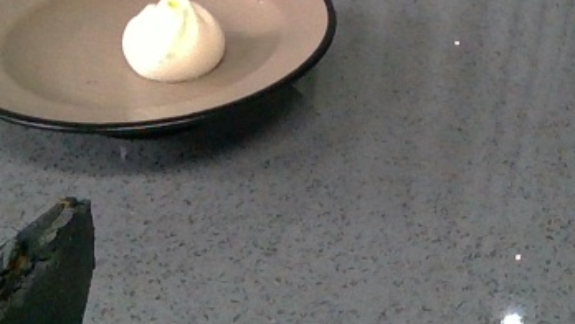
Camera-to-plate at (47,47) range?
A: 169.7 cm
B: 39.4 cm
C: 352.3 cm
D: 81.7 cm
B
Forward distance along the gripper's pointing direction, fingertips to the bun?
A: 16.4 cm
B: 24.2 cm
B
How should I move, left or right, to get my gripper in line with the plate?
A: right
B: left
B
